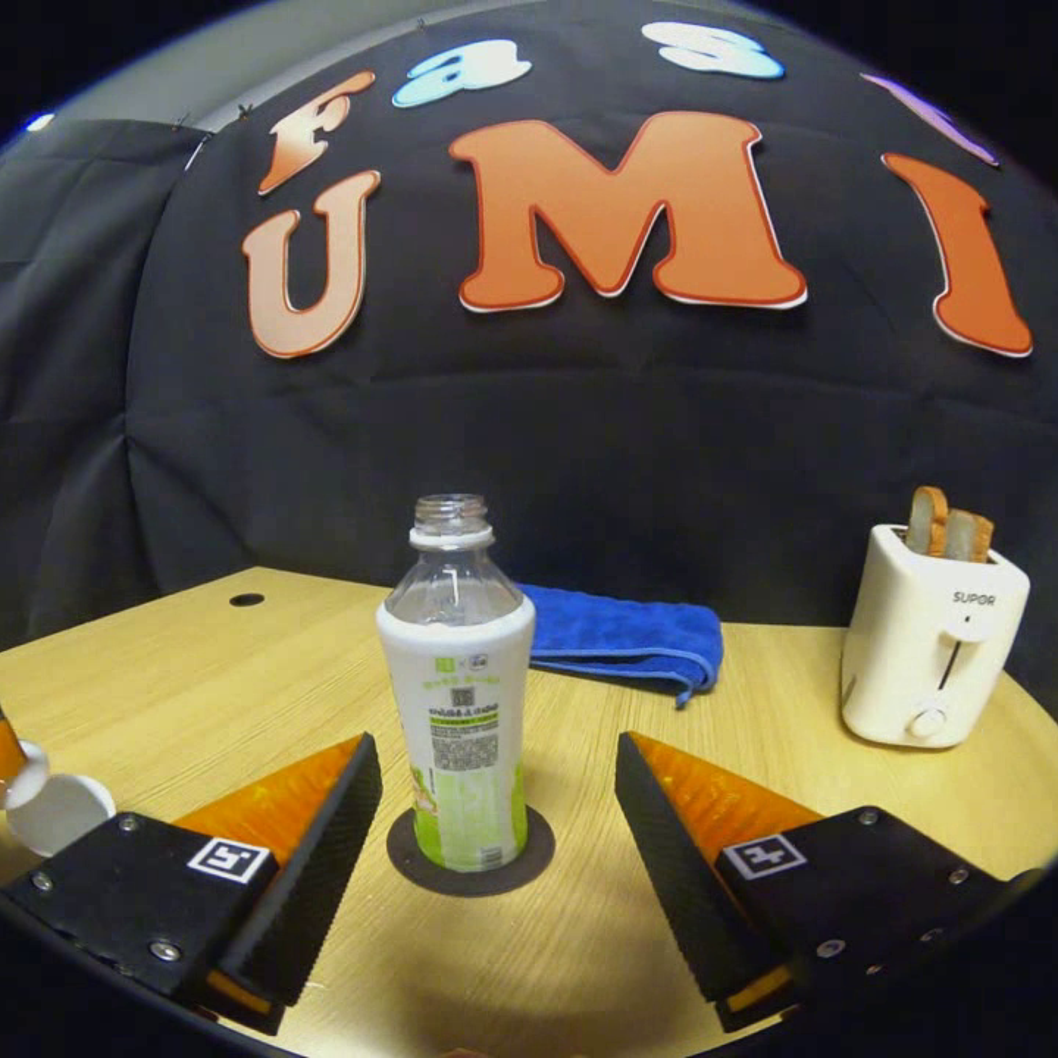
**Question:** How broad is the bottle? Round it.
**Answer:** About 0.05 m.

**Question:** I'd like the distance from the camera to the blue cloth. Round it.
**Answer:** About 0.40 m.

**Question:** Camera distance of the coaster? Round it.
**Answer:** About 0.19 m.

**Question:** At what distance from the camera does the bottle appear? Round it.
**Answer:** About 0.15 m.

